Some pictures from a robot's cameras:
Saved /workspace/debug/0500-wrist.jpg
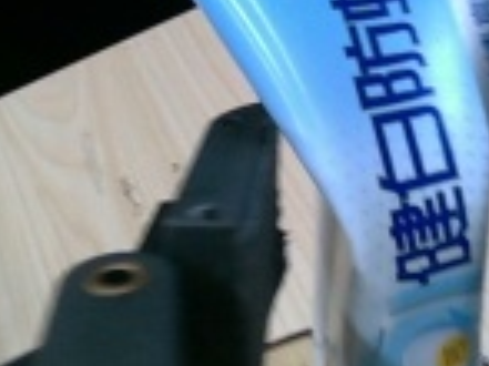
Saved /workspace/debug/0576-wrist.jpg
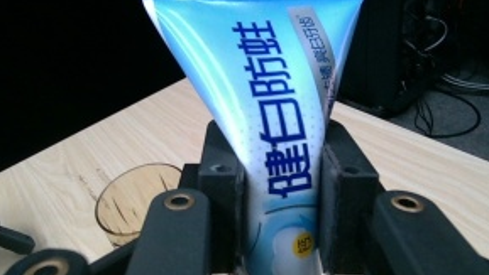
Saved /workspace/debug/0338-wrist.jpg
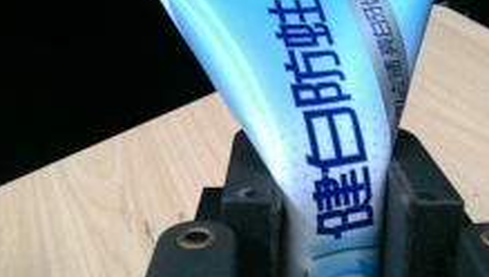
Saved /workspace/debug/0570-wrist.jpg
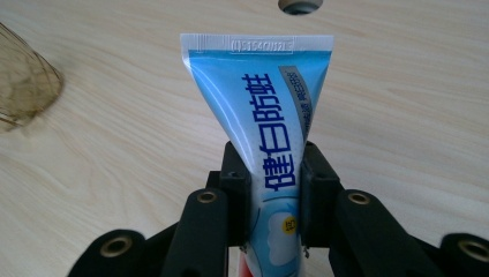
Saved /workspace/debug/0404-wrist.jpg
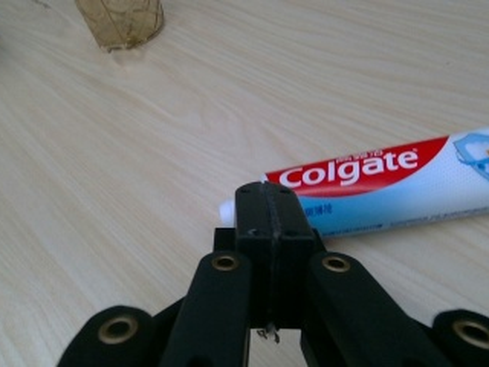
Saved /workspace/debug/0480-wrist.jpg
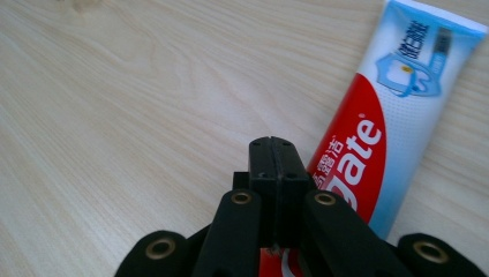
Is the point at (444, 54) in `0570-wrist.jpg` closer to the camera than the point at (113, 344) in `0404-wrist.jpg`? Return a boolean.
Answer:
False
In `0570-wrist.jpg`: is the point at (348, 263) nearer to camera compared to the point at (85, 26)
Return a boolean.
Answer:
True
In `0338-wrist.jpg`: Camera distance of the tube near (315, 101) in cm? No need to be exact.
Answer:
8
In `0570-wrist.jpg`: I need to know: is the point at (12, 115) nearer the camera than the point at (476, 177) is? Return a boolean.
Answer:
False
